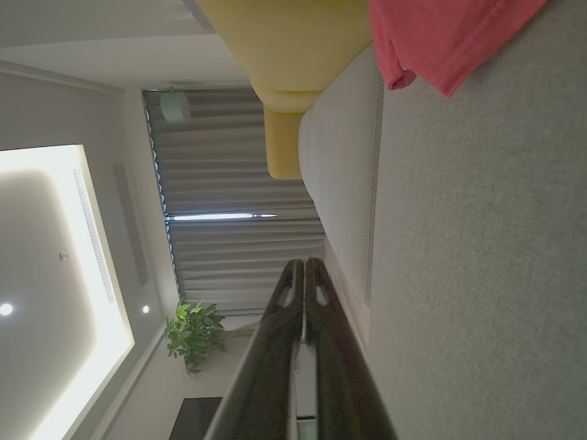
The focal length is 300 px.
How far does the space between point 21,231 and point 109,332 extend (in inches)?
57.77

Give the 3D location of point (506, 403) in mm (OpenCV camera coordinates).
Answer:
(113, 97, 146)

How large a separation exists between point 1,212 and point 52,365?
1.315 metres

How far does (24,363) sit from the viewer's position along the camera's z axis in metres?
2.173

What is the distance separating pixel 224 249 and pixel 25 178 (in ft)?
7.038

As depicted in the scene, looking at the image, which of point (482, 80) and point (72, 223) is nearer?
point (482, 80)

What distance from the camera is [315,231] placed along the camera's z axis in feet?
12.928

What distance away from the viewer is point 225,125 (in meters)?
3.581

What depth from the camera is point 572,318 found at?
0.375ft

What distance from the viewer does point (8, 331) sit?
2.084 meters

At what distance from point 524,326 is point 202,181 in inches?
151.41

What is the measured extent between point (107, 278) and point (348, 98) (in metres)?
3.389

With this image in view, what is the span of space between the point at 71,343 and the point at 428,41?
11.444ft

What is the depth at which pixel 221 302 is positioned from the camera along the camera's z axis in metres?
4.194

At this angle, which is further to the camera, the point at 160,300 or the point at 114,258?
the point at 160,300

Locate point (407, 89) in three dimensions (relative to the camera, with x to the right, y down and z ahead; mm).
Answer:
(104, -119, 280)

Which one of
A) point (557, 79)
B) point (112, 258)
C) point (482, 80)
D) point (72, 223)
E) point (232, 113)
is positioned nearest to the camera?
point (557, 79)

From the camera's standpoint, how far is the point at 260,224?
3915 millimetres

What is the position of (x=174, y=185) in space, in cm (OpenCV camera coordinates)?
(-145.3, -41.8, 376.1)

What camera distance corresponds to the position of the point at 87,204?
293.7 cm

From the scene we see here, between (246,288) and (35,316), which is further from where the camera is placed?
(246,288)

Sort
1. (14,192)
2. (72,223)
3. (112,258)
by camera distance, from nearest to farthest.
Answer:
(14,192)
(72,223)
(112,258)

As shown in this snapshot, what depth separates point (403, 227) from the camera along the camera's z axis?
0.919 ft
